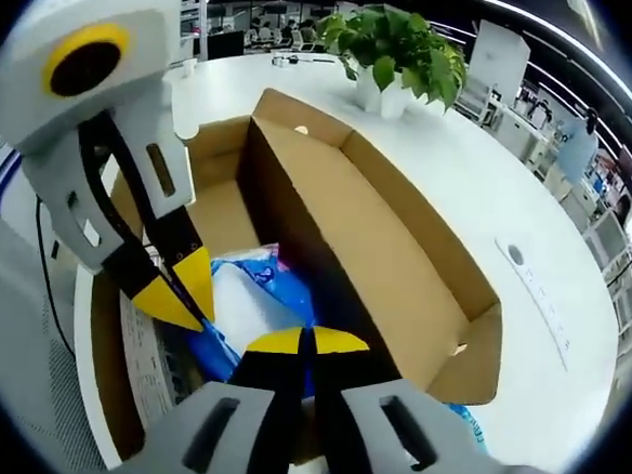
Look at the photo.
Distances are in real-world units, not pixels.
Between the spot at (301,154) and the spot at (178,86), how far is it?
About 81.5 cm.

How far apart are the spot at (303,189) and the spot at (219,90) in real space, point to point?
About 63.3 cm.

Tell me the distance between the spot at (238,214) and the spot at (341,321).
About 17.5 cm.

